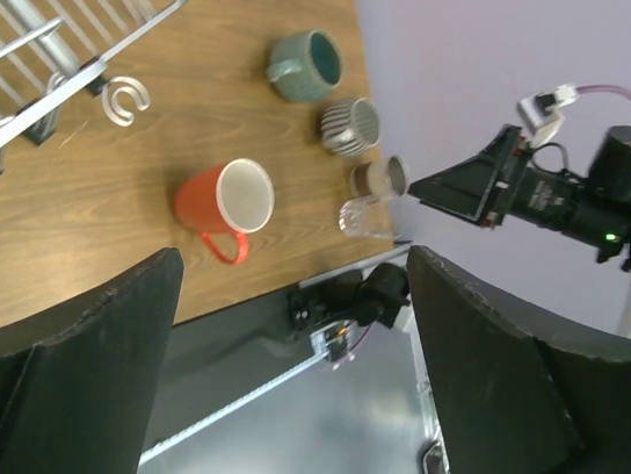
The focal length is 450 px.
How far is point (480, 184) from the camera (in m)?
0.463
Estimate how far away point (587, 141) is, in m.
0.770
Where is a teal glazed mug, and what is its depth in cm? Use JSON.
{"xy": [306, 66], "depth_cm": 66.5}
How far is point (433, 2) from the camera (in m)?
0.914
